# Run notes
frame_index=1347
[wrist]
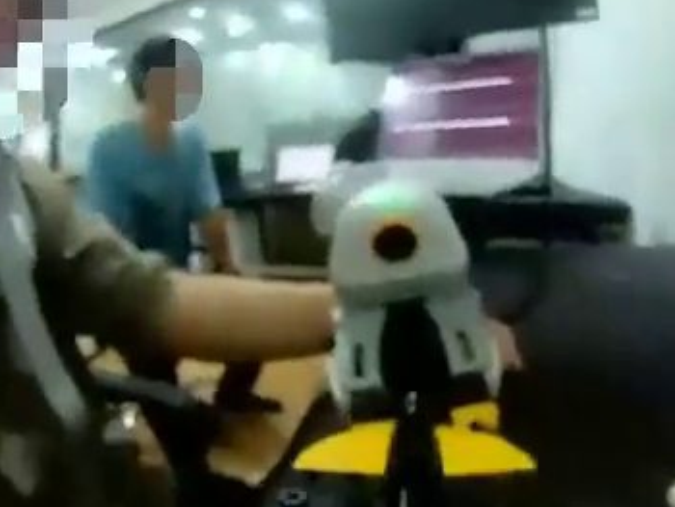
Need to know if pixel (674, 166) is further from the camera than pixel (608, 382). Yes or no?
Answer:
Yes
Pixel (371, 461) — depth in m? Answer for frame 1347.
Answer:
0.09 m
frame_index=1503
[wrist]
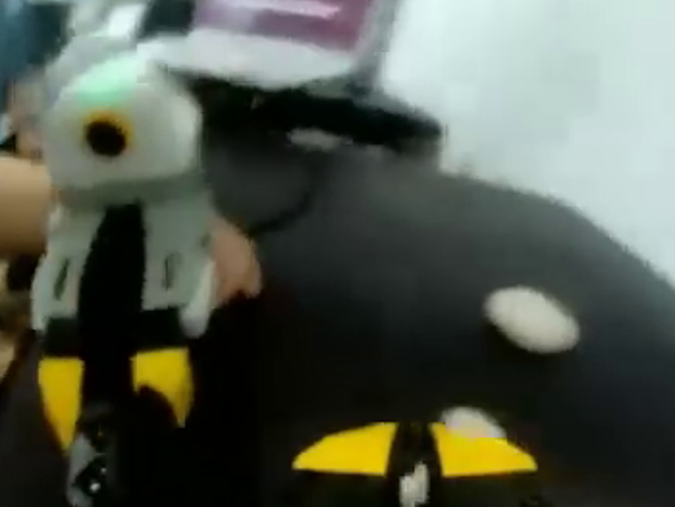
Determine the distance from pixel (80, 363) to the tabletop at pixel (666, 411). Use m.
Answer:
0.34 m
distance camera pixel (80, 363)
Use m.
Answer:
0.13 m
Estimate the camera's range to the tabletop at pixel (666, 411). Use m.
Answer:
0.20 m
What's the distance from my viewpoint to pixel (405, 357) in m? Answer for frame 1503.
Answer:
0.23 m
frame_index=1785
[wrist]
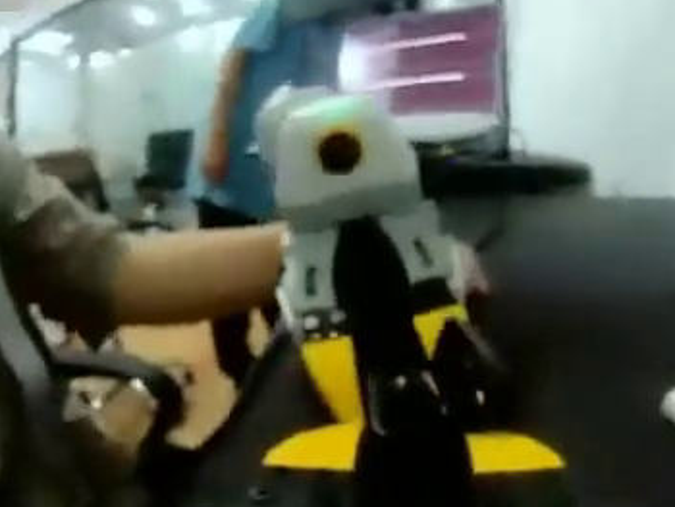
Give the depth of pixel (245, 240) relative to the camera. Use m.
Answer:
0.34 m
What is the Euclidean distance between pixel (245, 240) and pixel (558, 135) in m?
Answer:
1.53 m
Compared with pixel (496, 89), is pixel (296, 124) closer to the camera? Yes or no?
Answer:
Yes
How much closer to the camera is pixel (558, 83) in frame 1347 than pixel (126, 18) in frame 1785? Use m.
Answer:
0.88 m
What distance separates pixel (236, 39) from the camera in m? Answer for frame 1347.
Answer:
2.82 m
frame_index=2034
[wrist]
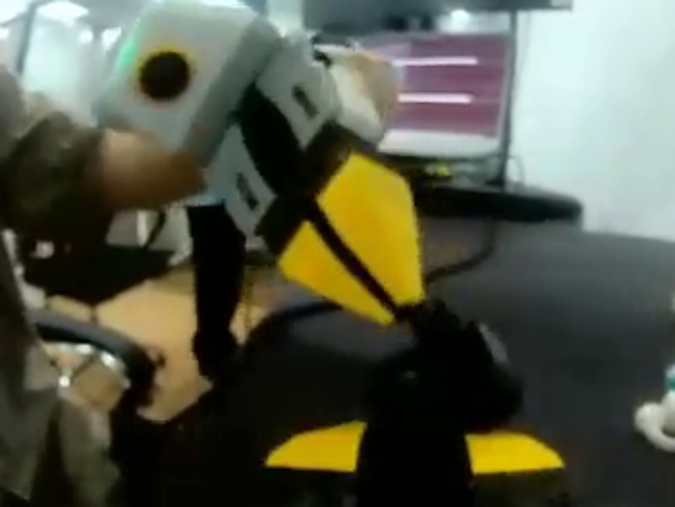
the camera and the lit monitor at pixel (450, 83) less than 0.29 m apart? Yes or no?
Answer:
No
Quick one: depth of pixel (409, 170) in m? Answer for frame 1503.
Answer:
0.63 m
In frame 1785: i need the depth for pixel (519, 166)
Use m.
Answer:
1.21 m
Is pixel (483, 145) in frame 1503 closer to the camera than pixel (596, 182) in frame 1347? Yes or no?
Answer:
Yes
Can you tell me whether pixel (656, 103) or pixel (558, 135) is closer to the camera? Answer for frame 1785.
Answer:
Pixel (656, 103)
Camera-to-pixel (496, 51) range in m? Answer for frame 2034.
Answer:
0.65 m
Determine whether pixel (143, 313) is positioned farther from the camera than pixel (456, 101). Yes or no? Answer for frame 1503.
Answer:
No
